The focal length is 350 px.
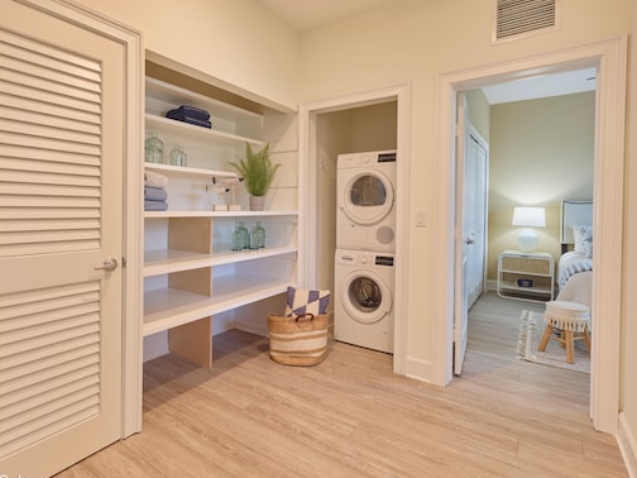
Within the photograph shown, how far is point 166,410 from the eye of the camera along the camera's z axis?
81.3 inches

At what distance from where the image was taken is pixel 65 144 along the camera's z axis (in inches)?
59.7

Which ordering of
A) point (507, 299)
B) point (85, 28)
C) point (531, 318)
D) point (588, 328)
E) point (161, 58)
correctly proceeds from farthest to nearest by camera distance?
1. point (507, 299)
2. point (531, 318)
3. point (588, 328)
4. point (161, 58)
5. point (85, 28)

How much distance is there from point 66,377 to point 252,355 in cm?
149

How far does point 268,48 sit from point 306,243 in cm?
162

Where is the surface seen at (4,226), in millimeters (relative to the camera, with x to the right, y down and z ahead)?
(-1273, -49, 1358)

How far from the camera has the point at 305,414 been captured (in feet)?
6.82

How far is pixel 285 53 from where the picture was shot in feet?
9.56

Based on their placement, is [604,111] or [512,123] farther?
[512,123]

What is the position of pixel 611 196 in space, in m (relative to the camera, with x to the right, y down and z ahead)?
(1.57, -0.23, 1.97)

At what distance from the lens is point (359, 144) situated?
3937 mm

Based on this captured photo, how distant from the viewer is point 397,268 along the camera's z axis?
2.67m

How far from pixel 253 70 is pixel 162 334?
7.25ft

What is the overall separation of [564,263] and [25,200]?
203 inches

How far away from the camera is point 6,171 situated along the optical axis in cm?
136

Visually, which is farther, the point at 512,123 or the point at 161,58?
the point at 512,123

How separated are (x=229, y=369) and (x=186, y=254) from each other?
3.03 ft

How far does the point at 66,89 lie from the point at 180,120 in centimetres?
102

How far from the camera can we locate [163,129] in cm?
260

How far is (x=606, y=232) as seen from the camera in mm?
1987

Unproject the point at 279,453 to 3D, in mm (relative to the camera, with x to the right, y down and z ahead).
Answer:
(-194, 1059, 1736)

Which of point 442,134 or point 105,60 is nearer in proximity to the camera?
point 105,60

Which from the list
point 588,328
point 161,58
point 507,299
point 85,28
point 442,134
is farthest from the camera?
point 507,299
